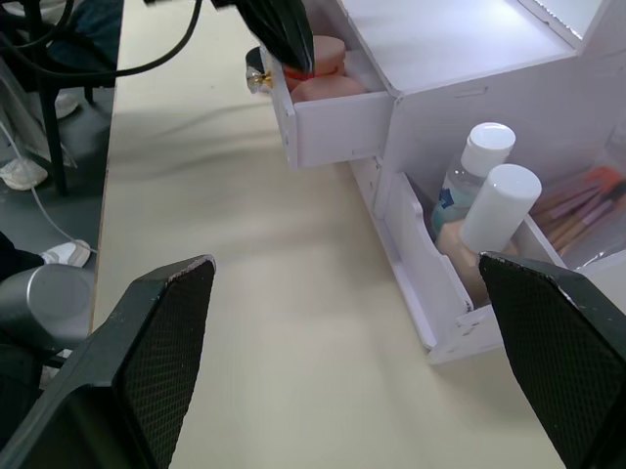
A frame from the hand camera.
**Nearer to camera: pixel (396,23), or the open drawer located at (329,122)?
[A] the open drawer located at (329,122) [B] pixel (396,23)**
[A] the open drawer located at (329,122)

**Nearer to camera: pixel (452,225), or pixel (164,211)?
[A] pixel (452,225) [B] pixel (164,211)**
[A] pixel (452,225)

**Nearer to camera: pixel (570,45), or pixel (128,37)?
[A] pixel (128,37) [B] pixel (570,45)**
[B] pixel (570,45)

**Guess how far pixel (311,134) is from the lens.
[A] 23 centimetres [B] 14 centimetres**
[A] 23 centimetres

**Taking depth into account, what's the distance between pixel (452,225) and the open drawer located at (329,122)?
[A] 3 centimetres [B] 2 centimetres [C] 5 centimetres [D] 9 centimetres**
[D] 9 centimetres

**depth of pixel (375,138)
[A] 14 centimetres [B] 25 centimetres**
[B] 25 centimetres

